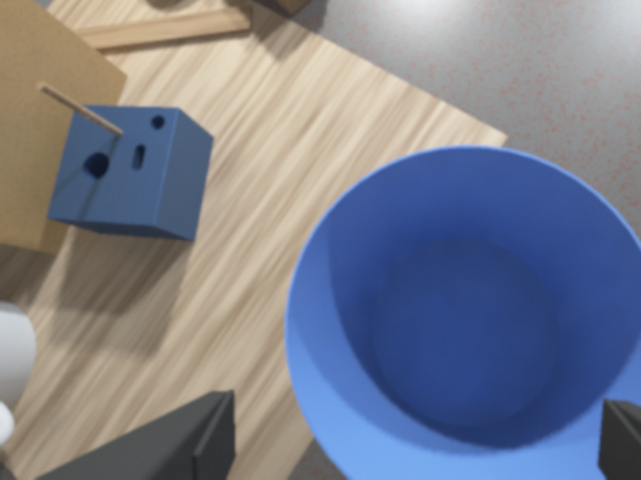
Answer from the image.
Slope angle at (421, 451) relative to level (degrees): 82 degrees
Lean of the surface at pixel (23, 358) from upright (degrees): 5 degrees
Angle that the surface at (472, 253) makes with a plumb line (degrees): 90 degrees
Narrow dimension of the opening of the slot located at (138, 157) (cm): 0.7 cm
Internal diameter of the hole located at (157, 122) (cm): 1.0 cm
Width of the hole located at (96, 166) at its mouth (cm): 1.8 cm
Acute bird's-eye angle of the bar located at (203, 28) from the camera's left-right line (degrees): 1 degree
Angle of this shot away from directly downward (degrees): 18 degrees
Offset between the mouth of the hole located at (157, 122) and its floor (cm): 0.8 cm
